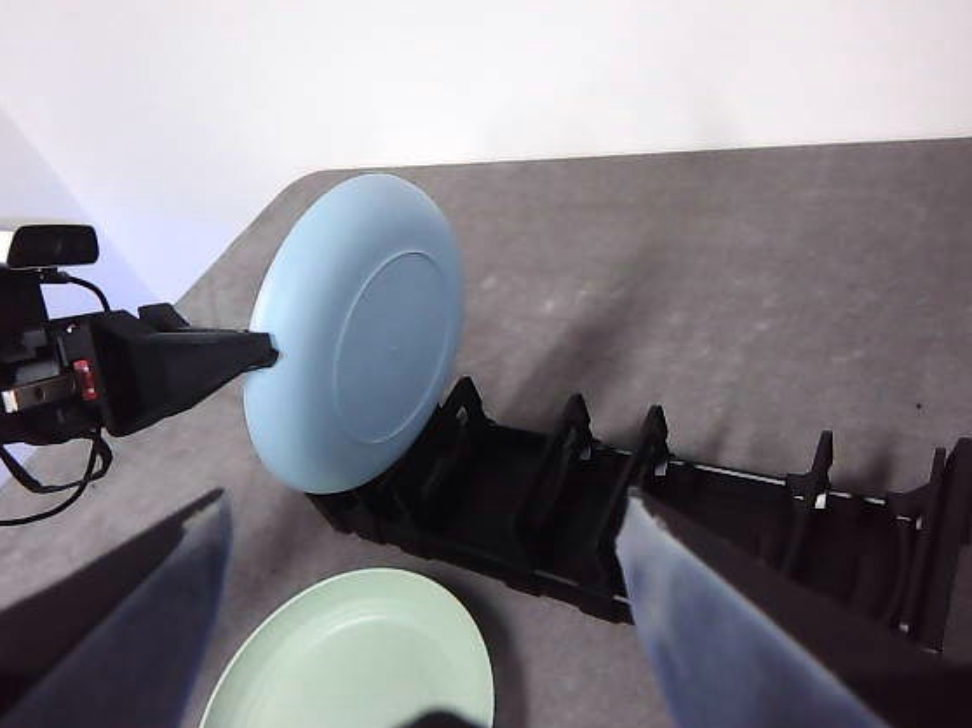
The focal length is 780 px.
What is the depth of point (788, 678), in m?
0.084
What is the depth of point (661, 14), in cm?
70.7
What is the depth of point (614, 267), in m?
0.707
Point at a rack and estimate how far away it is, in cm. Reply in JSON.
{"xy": [554, 500], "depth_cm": 52.7}
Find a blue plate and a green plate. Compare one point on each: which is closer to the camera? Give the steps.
Blue plate: pixel (364, 328), depth ≈ 43.3 cm
Green plate: pixel (347, 683), depth ≈ 51.5 cm
Comparison: 43.3 < 51.5
Closer to the camera: blue plate
